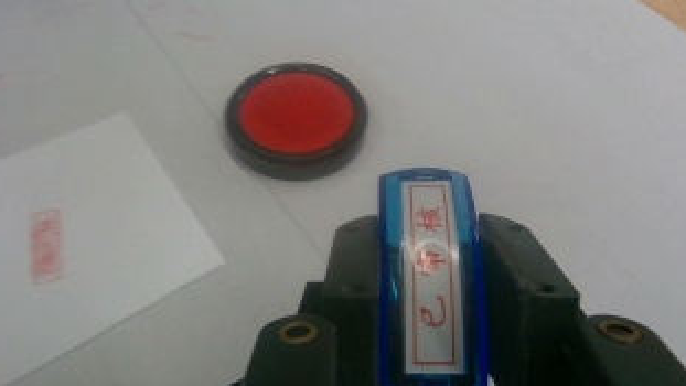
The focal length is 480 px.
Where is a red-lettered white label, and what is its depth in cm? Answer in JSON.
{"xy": [429, 228], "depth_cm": 9.1}
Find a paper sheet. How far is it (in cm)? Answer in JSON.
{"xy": [62, 237], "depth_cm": 20.0}
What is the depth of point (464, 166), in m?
0.241
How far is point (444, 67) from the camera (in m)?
0.282
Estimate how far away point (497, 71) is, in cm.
28.4
